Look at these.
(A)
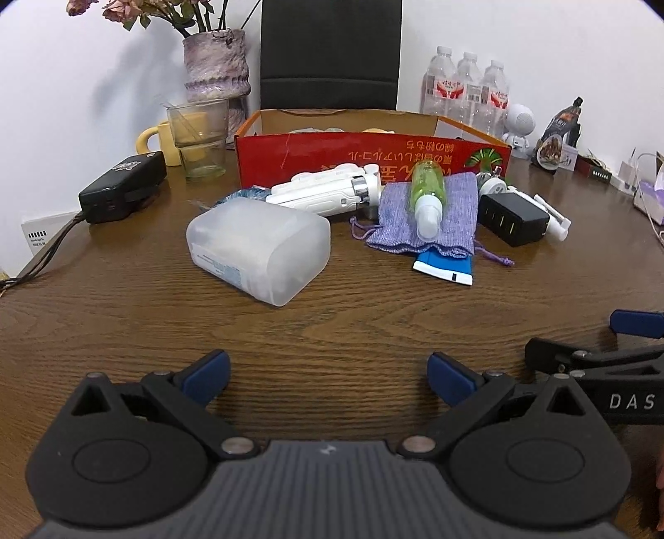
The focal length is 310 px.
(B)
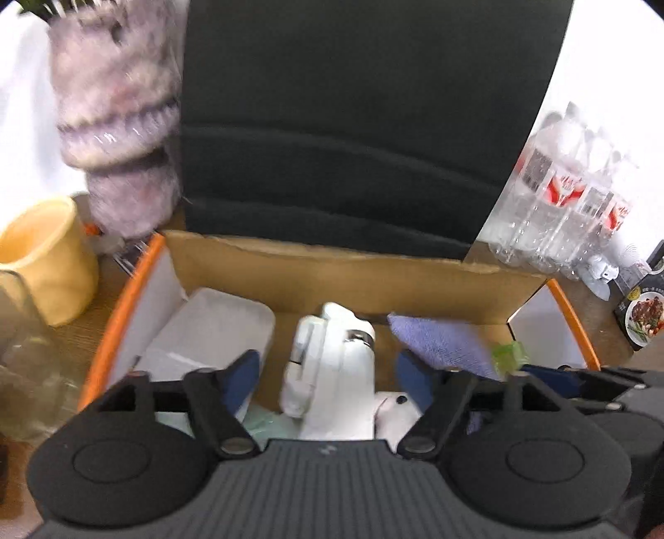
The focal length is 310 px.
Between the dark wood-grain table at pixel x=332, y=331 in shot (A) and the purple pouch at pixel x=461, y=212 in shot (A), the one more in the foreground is the dark wood-grain table.
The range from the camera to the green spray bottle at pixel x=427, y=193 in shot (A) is 23.5 cm.
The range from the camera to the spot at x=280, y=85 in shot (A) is 47.1 cm.
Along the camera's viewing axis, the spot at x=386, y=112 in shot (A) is 47.2 cm out.
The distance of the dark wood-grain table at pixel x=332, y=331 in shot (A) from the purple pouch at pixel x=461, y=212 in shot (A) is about 15.7 cm.
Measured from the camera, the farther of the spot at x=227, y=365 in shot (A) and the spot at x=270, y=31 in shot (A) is the spot at x=270, y=31 in shot (A).
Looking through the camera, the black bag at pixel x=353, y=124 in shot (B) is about 18.8 cm away.
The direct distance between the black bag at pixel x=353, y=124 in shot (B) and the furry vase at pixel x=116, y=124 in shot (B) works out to 18.5 cm.
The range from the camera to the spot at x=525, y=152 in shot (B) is 28.6 cm.
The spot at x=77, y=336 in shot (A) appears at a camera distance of 15.8 cm.
